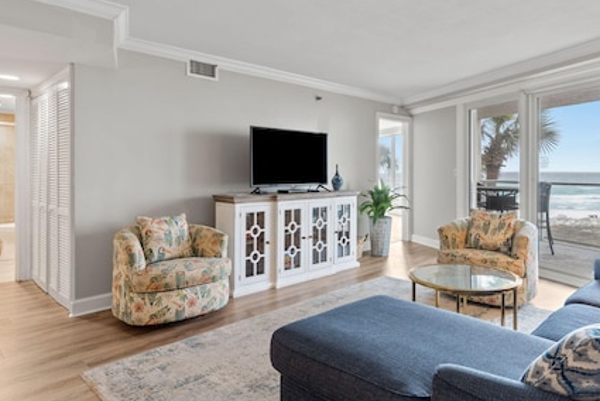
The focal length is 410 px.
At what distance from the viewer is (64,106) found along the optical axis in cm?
374

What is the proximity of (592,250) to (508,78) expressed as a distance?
207cm

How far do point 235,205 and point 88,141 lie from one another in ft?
4.39

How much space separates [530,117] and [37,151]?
5.25 meters

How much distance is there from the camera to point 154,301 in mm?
3199

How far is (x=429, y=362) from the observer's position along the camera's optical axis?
1.47m

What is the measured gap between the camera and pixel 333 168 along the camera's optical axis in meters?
5.42

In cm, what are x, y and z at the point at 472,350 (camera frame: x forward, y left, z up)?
(155, -67, -57)

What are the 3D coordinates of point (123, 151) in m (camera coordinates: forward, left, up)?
(3.83, 1.57, 0.45)

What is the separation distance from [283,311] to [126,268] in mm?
1266

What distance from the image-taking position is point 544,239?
433 cm

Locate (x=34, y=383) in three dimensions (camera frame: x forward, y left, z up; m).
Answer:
(2.53, 1.46, -1.01)

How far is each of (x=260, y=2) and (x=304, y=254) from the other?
8.57 feet

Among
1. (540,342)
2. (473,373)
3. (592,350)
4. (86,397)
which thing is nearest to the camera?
(592,350)

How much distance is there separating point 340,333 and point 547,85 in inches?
152

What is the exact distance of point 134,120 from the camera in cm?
387

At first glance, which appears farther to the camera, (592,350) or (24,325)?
(24,325)

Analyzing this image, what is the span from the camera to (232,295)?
3.99m

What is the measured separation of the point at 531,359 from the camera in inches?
58.9

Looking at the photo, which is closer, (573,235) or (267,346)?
(267,346)

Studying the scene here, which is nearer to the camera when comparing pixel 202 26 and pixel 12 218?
pixel 202 26

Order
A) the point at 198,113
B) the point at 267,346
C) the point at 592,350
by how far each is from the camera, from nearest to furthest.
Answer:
1. the point at 592,350
2. the point at 267,346
3. the point at 198,113

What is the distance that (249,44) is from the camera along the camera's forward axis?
12.4ft
